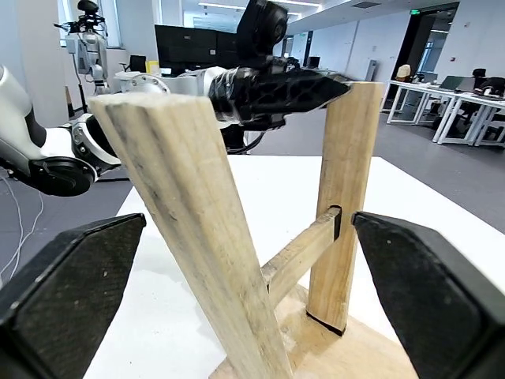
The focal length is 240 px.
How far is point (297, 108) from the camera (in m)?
0.19
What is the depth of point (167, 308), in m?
0.29
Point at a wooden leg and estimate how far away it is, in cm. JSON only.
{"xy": [344, 167], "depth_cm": 19.3}
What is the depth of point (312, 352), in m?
0.25
